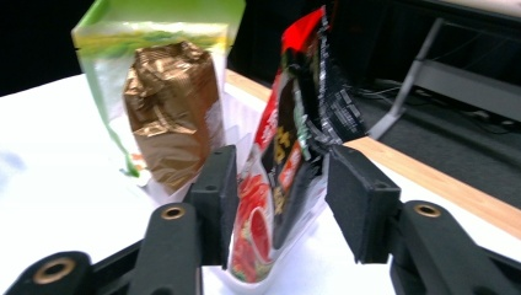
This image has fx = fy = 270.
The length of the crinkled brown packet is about 11.6 cm.
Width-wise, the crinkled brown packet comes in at 7.7 cm.
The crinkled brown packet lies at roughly 19.8 cm from the camera.
